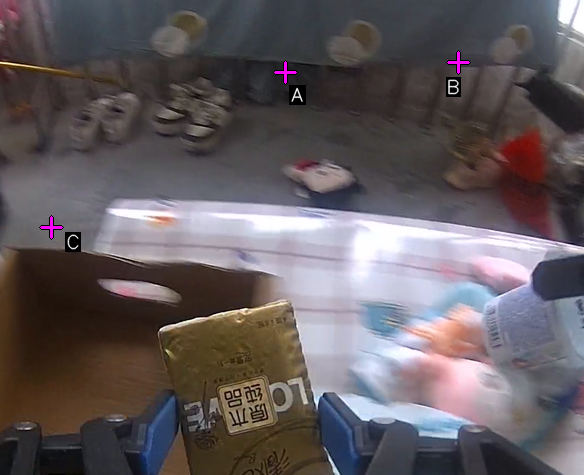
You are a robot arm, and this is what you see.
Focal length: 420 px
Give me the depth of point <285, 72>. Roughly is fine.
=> 1.49 m
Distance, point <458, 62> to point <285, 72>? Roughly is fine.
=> 0.64 m
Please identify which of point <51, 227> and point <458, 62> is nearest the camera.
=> point <51, 227>
